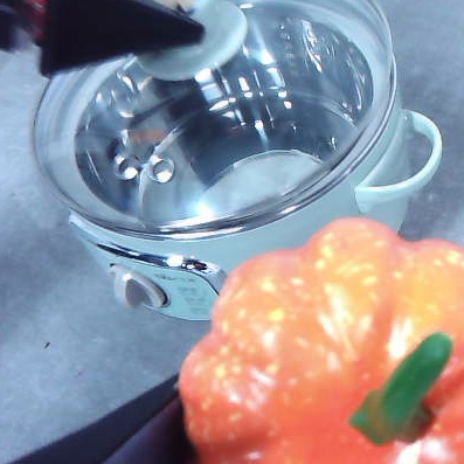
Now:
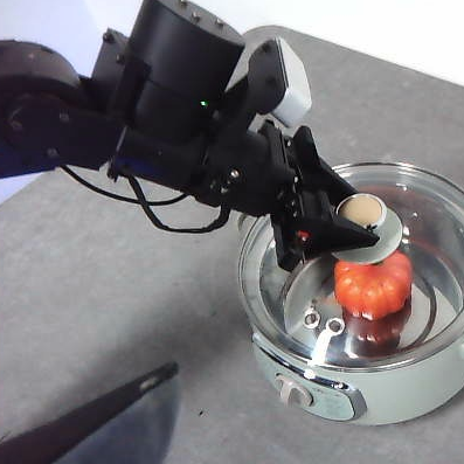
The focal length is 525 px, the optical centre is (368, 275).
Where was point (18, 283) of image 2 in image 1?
out of view
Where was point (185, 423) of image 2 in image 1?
[26, 360]
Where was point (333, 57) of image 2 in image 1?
out of view
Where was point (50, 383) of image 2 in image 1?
out of view
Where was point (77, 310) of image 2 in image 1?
out of view
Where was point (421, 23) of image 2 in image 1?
out of view
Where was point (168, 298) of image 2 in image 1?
[2, 213]
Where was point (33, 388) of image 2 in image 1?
out of view
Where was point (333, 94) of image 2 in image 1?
out of view
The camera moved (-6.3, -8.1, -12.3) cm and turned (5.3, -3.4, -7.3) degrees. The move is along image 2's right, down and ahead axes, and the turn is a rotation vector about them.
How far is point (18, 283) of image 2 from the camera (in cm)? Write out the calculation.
In image 1: out of view, so can't triangulate
Depth ≈ 67.4 cm
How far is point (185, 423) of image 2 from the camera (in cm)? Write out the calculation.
In image 1: (26, 360)
Lens distortion: small
Without the rotation = (26, 360) rotated by (-5.3, 3.4, 7.3) degrees = (53, 365)
Shift in x = 53 - 185 = -132 px
Pixels from centre = 53 - 368 = -315 px
Depth = (focal length * move right - pixels from centre * move ahead) / shift = (525 * (-6.3) - (-315) * (-12.3)) / (-132) = (-3307.5 - 3874.5) / (-132) = -7182 / (-132) = 54.4 cm
